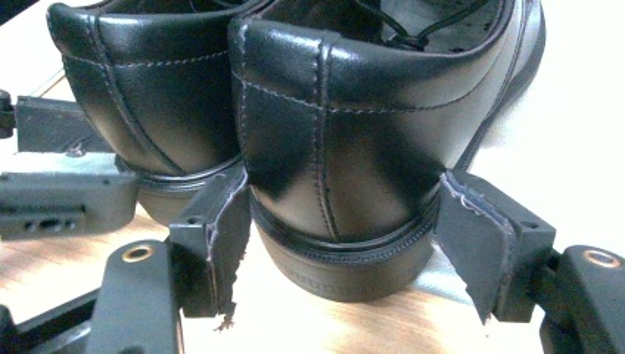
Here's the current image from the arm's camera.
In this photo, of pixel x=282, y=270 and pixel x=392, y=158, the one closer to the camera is pixel x=392, y=158.
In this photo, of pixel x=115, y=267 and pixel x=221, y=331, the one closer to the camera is pixel x=115, y=267.
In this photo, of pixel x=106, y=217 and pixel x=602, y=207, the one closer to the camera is pixel x=106, y=217.
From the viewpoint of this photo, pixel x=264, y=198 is 10 cm away.
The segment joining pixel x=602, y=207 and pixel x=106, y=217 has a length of 21 cm.
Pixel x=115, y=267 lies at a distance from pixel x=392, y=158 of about 6 cm.
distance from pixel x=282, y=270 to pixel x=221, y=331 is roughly 3 cm
